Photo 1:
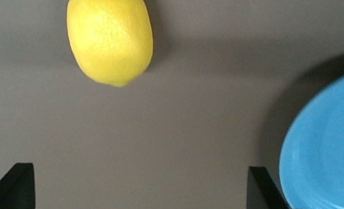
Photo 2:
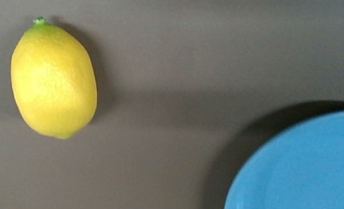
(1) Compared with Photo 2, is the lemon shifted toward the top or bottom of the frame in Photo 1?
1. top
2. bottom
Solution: 1
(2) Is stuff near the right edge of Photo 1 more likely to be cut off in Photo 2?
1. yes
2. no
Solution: 2
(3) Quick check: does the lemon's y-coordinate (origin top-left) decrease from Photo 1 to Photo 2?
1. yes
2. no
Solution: 2
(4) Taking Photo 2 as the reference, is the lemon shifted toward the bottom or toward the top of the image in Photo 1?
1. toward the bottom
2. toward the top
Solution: 2
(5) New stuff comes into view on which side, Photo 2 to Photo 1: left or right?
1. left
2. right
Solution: 1
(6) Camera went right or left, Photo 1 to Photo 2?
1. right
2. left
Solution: 1
